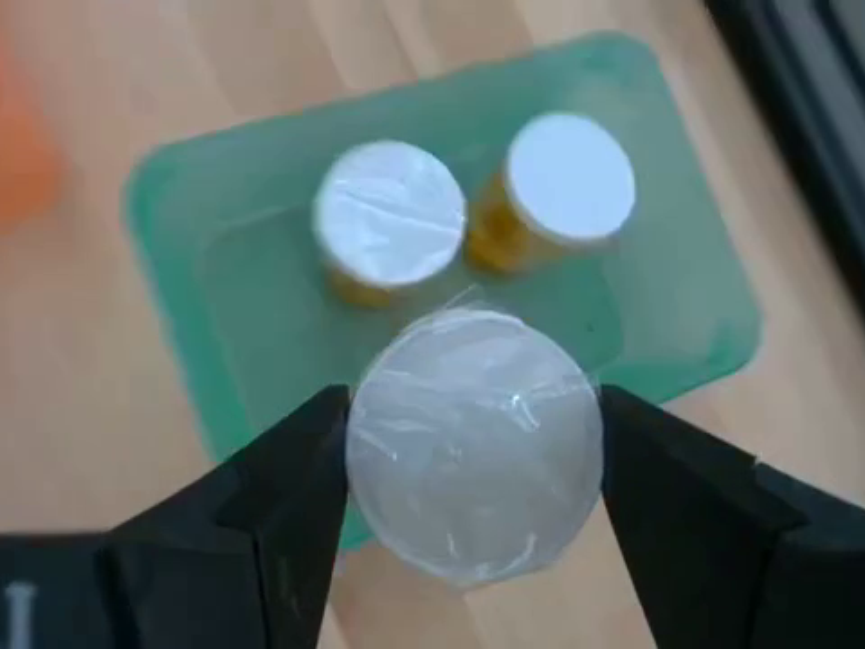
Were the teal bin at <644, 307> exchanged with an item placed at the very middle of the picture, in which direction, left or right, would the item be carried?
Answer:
right
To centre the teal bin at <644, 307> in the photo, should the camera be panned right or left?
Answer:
right
